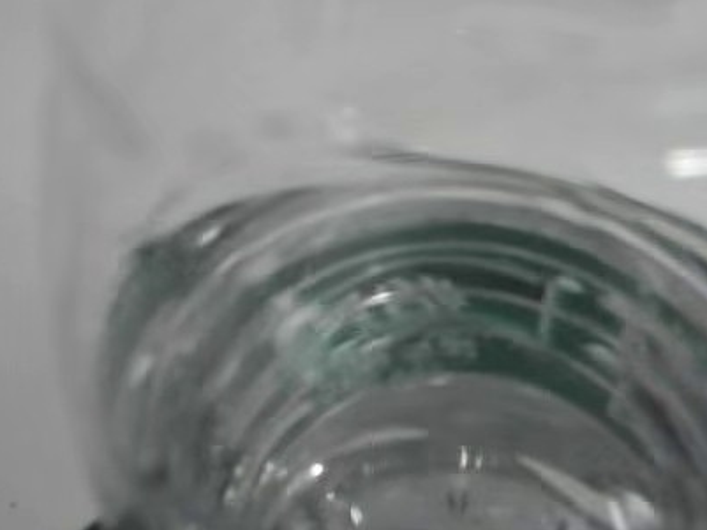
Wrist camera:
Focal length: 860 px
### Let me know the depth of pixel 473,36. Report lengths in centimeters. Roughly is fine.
31 centimeters

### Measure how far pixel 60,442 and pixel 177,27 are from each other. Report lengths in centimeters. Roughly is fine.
17 centimeters

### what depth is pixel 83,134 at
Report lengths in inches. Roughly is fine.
10 inches

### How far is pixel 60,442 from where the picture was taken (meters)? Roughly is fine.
0.18 meters

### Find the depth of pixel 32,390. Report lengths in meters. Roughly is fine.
0.19 meters

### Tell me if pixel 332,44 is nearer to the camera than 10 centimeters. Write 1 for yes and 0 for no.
0

